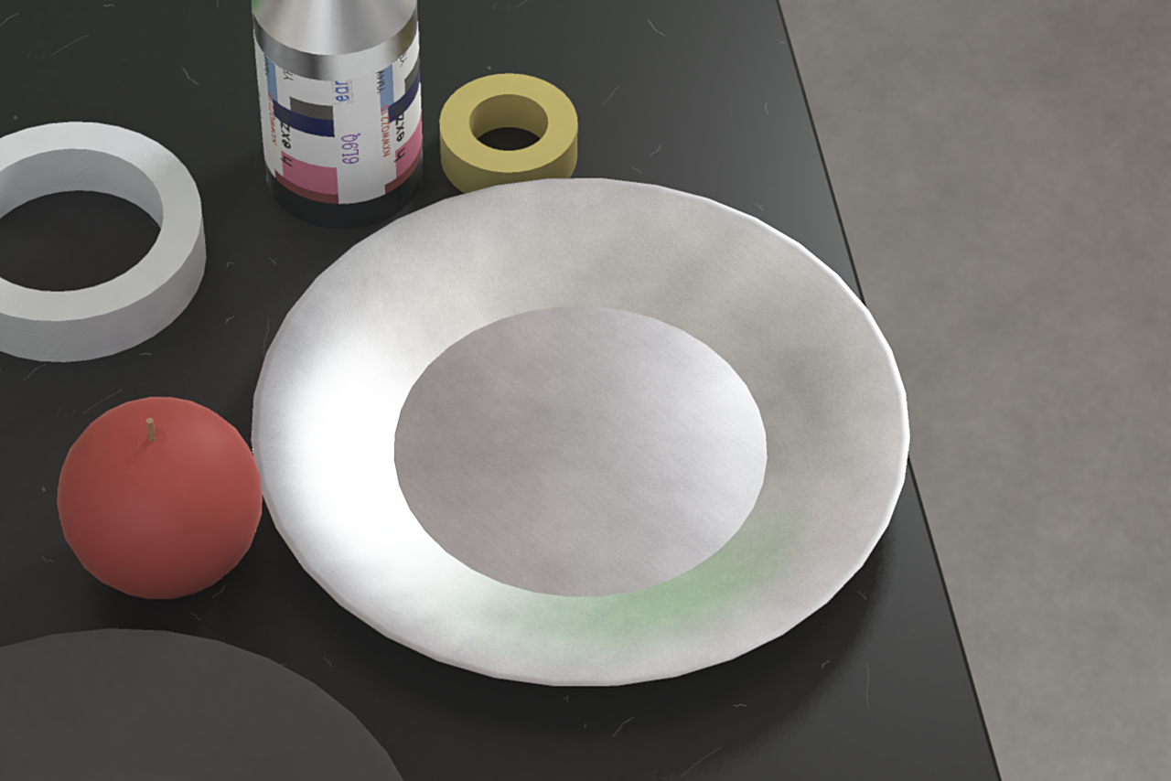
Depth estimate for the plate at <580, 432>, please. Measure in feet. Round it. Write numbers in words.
Four feet
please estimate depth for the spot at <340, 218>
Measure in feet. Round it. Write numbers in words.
Four feet
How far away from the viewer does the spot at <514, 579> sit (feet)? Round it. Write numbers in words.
Four feet
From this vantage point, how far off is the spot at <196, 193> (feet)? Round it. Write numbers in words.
Four feet
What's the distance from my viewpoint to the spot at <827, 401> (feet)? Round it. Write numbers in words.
Four feet
